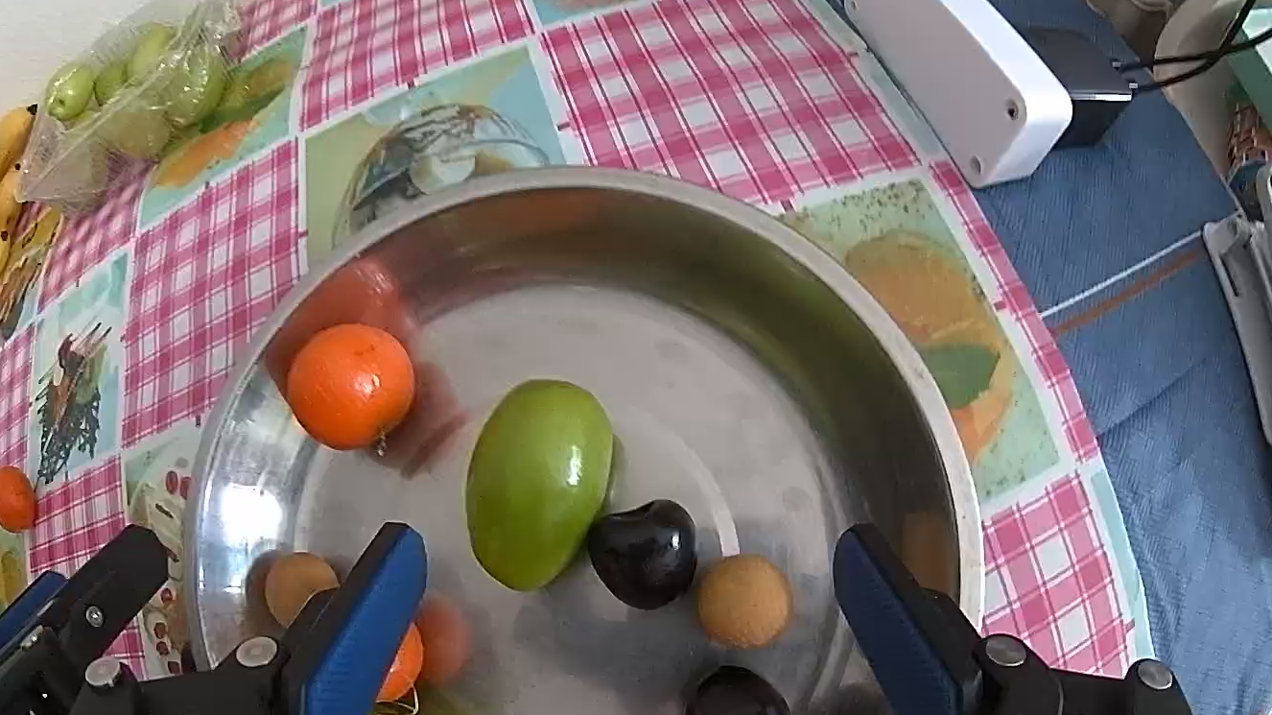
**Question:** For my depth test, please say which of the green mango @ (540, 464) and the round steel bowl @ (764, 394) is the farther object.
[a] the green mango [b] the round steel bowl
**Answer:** b

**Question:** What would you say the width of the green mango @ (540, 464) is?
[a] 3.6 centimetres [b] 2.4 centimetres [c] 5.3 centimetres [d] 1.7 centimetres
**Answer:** a

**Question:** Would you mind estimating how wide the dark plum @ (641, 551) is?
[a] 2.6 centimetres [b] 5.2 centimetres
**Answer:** a

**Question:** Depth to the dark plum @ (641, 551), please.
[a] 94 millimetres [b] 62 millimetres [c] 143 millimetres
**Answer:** c

